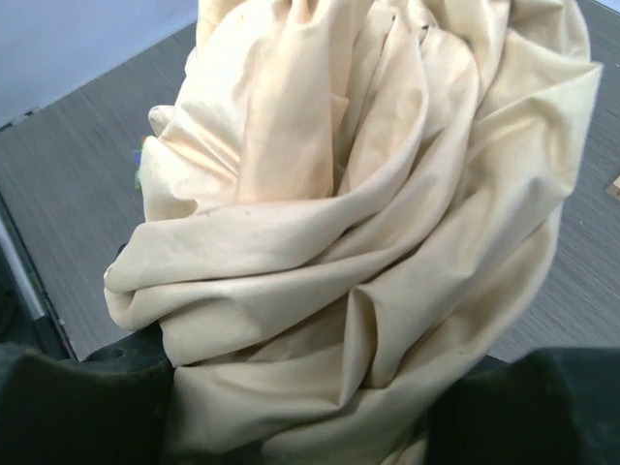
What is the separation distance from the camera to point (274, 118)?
0.074m

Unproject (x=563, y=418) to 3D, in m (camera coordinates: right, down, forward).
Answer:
(0.019, 0.014, 0.031)

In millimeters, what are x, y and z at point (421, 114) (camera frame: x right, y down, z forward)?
(19, -20, 71)

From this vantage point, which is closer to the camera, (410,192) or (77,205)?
(410,192)

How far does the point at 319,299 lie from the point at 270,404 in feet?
0.061

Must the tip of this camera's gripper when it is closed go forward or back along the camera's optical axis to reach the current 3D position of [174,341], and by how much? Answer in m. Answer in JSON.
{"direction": "back", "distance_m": 0.075}

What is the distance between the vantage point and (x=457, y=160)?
0.072 meters

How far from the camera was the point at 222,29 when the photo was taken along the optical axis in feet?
0.284

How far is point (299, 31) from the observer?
73 millimetres

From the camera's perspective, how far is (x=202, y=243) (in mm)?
72

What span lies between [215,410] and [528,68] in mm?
84

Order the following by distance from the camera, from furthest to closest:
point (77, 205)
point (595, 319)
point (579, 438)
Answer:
1. point (77, 205)
2. point (595, 319)
3. point (579, 438)

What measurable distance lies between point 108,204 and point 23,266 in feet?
0.331

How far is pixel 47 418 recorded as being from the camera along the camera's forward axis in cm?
3.5

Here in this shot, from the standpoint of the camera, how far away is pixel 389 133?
7.3 centimetres

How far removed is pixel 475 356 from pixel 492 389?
0.113 feet

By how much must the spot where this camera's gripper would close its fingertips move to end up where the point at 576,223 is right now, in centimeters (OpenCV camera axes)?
(25.2, -2.6, 23.9)

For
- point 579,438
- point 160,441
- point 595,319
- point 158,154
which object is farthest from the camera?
point 595,319

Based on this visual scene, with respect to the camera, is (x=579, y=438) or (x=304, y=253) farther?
(x=304, y=253)

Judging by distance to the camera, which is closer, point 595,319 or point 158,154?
point 158,154

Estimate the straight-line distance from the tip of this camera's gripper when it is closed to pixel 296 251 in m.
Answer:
0.082

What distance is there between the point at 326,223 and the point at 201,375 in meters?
0.034

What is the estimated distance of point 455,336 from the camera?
0.237 feet

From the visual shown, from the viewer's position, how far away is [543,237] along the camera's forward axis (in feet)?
0.244

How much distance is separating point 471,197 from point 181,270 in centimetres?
5.2

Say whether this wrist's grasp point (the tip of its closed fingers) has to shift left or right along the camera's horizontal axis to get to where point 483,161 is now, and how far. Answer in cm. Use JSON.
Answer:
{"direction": "right", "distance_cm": 3.5}

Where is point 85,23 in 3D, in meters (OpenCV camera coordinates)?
(-0.300, -0.279, 0.553)
